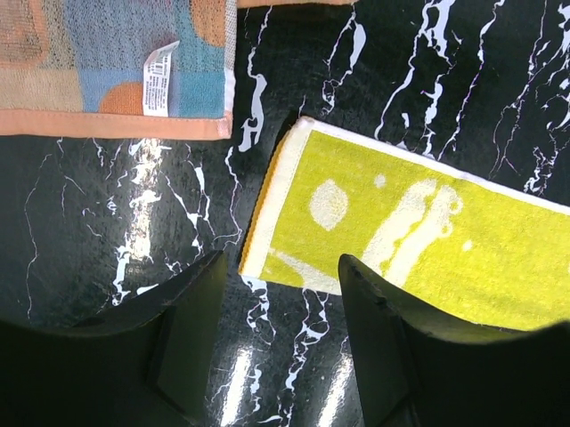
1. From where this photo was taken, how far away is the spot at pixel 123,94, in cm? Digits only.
21.3
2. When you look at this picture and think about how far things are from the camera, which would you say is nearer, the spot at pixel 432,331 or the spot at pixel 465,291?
spot at pixel 432,331
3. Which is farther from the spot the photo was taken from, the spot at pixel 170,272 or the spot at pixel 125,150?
spot at pixel 170,272
